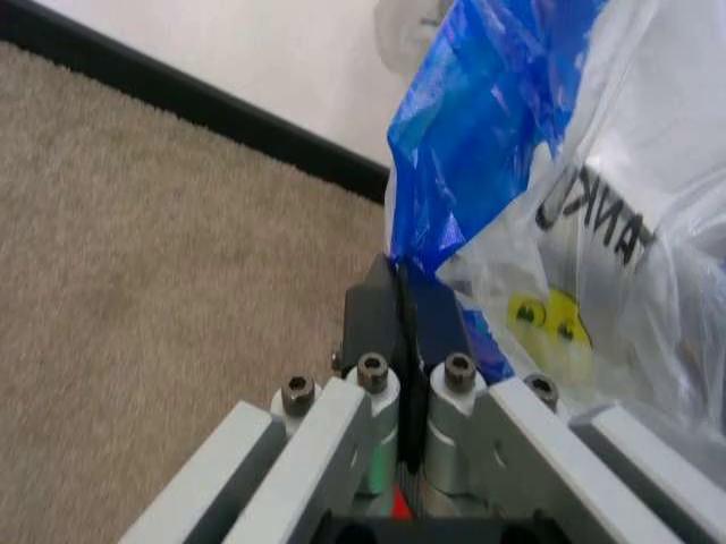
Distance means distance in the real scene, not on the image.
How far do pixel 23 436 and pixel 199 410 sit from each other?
0.126 m

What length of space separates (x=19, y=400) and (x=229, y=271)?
0.190 meters

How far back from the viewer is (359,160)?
49.1 cm

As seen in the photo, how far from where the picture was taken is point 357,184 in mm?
520

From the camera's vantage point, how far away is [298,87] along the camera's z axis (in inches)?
16.80

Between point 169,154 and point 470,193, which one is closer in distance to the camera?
point 470,193

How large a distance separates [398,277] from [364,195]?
0.416 metres

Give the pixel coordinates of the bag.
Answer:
[590, 215]

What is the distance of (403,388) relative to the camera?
9.7 cm

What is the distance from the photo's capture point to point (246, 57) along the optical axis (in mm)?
403

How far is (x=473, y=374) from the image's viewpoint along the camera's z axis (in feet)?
0.288

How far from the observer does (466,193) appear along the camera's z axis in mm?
127

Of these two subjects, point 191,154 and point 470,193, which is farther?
point 191,154

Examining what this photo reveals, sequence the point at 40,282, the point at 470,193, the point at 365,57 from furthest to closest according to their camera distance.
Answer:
the point at 365,57
the point at 40,282
the point at 470,193

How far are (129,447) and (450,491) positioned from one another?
0.318m

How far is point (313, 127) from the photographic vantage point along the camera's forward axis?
46.1 cm

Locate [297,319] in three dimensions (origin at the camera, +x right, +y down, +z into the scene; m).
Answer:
(-0.074, 0.039, 0.426)

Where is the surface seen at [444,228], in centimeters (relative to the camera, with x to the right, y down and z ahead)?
(2.9, -1.2, 12.7)
